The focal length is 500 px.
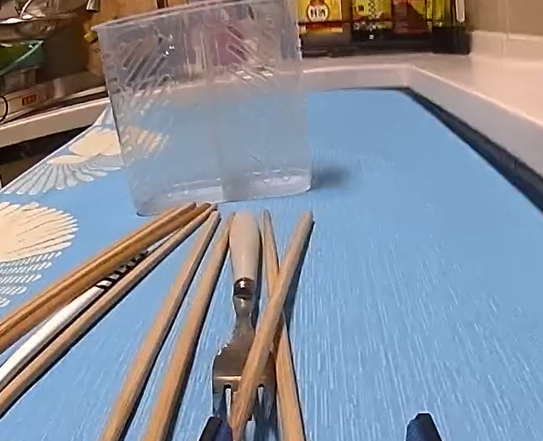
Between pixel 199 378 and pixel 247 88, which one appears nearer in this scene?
pixel 199 378

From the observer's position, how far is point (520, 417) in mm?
145

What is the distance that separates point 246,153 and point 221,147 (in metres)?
0.020

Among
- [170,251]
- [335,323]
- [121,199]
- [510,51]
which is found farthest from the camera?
[510,51]

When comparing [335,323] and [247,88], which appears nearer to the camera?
[335,323]

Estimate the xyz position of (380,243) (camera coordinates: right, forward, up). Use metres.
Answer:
(0.062, 0.282, -0.013)

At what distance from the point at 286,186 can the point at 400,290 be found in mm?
172

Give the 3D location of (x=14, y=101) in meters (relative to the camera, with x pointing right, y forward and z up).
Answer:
(-0.712, 1.230, 0.354)

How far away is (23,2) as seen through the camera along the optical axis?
1305 mm

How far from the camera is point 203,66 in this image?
354 mm

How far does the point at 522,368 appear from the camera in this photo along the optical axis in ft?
0.548

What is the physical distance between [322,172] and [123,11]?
103.4 cm

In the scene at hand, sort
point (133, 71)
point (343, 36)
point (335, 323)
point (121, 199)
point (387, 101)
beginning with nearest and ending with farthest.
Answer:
point (335, 323) → point (133, 71) → point (121, 199) → point (387, 101) → point (343, 36)

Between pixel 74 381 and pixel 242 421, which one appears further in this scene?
pixel 74 381

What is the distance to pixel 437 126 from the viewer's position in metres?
0.551

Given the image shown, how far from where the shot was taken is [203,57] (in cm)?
35.1

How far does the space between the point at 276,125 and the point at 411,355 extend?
23.1cm

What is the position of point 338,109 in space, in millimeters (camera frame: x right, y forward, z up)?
(90, 677, 155)

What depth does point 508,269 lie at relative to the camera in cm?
23.7

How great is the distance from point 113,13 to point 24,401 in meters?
1.223

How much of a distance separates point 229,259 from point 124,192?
213mm

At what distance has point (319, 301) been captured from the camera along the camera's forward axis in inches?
9.11

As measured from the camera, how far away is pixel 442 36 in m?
1.091
